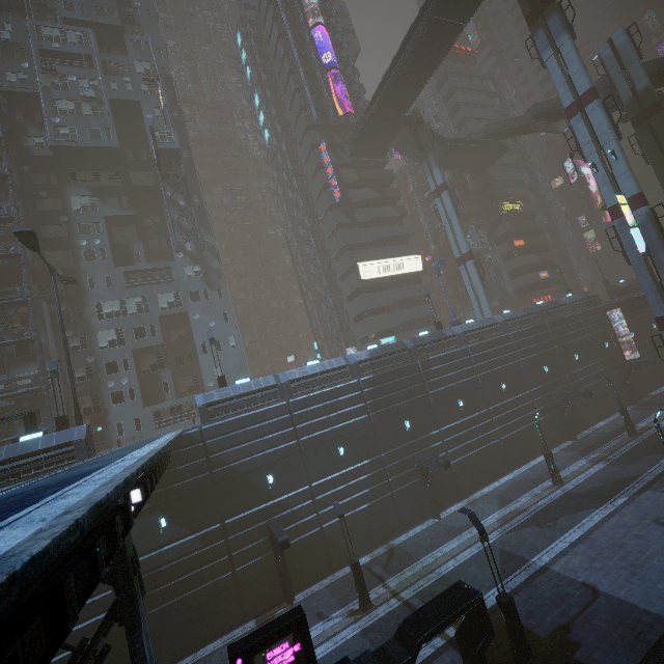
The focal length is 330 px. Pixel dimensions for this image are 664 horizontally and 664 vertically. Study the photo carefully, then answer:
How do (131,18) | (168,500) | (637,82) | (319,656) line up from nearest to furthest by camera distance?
(319,656)
(168,500)
(637,82)
(131,18)

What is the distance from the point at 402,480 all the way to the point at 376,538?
14.6 ft

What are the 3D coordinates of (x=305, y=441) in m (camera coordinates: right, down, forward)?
(-1.89, 7.83, 23.75)

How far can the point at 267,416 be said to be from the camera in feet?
76.0

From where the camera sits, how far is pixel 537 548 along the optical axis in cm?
1908

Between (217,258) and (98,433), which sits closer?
(98,433)

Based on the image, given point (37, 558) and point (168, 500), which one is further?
point (168, 500)

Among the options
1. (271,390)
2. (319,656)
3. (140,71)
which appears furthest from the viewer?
(140,71)

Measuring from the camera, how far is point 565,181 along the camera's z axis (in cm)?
6825

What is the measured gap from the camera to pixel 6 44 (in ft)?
109

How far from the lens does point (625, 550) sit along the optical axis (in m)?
17.0

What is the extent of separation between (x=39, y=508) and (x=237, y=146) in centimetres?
8044

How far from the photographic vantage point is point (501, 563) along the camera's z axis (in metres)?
18.7

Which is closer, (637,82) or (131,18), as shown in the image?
(637,82)

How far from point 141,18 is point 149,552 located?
60.1 metres

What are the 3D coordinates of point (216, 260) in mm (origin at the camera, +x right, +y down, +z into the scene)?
(-13600, -8355, 39031)

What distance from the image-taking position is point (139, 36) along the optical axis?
38.9m

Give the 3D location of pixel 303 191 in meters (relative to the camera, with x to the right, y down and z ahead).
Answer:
(-4.34, -21.40, 50.53)

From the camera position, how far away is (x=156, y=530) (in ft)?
64.1

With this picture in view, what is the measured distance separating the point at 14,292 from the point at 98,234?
360 inches

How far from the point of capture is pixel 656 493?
20.9m

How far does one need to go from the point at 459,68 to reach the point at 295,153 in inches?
1368

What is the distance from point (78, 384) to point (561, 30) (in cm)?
5126
